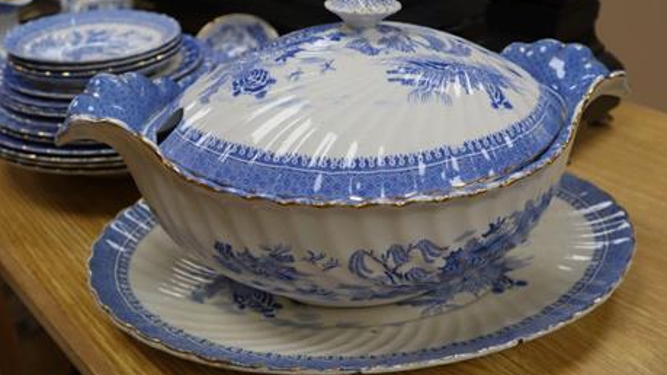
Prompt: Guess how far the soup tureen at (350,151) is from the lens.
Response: 76.0 centimeters.

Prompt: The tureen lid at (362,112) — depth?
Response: 77.3 centimeters.

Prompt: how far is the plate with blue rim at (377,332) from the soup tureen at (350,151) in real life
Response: 13.1 centimeters.

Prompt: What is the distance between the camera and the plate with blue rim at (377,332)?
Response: 82.3 centimeters.

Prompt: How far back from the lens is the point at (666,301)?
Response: 86.6 centimeters.

